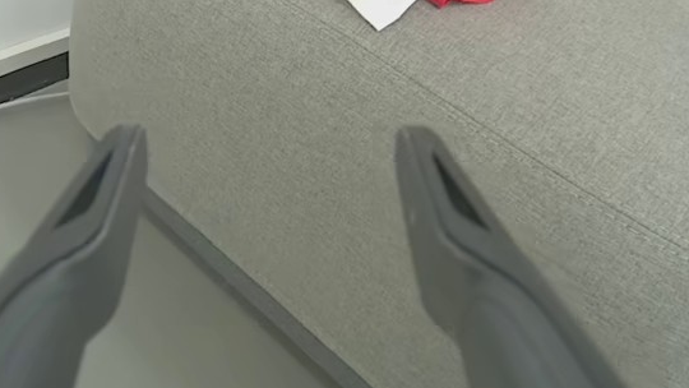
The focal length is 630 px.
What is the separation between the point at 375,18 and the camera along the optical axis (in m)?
0.365

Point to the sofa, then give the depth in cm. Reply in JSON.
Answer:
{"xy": [582, 93], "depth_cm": 36.1}

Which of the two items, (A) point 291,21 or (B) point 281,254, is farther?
(B) point 281,254

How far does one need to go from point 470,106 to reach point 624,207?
0.292ft

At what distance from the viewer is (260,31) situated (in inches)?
14.77

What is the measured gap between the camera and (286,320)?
485 mm

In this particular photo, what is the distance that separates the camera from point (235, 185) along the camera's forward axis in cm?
42.9

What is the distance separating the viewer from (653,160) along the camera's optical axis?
1.130 feet

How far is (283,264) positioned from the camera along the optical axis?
17.21 inches

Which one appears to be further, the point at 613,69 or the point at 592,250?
the point at 613,69

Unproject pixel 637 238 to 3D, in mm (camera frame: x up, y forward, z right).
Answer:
(-20, 328, 140)

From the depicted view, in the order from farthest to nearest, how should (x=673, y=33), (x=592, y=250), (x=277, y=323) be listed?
1. (x=277, y=323)
2. (x=673, y=33)
3. (x=592, y=250)

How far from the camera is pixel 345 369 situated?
0.469 metres

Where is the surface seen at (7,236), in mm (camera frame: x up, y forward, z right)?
(-41, 521, -298)

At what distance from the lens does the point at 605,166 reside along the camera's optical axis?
33.9cm

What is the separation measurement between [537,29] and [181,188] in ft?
0.887

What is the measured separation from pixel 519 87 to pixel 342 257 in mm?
146

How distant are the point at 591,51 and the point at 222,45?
22.3 cm
